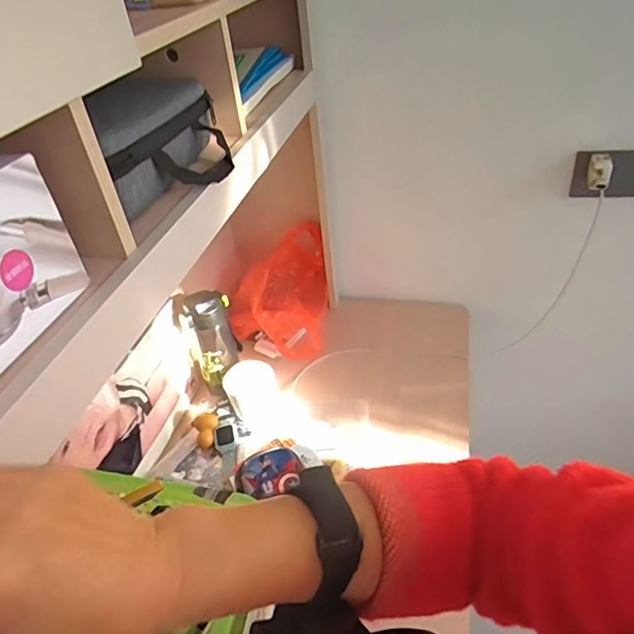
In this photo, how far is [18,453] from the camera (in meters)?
0.31

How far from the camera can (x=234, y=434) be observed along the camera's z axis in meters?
0.89

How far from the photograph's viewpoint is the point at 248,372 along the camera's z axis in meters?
0.90

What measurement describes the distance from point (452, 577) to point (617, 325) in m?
0.87

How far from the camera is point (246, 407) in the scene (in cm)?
89.3

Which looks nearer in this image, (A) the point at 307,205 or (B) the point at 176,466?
(B) the point at 176,466

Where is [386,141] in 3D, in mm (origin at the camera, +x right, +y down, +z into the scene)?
(155, -391, 1129)

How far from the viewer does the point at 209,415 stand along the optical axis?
896 millimetres

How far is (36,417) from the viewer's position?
322 mm

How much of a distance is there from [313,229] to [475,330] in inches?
20.05

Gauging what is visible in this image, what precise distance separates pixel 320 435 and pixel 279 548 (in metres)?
0.63

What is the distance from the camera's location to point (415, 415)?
88.8 cm

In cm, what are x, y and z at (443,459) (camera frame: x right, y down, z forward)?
(20.9, 23.6, 84.3)

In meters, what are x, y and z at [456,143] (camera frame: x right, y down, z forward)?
(0.276, -0.342, 1.004)

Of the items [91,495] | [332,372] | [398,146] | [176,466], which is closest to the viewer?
[91,495]

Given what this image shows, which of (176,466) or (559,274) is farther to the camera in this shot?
(559,274)

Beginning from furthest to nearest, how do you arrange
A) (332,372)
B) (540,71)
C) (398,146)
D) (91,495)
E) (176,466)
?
(398,146) > (332,372) > (176,466) > (540,71) > (91,495)

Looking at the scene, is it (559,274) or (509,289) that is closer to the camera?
(559,274)

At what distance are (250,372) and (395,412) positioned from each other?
0.27 m

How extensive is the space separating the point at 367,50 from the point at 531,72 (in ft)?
1.32

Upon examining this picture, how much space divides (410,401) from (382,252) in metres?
0.57

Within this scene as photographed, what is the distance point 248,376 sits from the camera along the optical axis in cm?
89.4

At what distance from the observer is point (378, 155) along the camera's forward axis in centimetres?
117.9
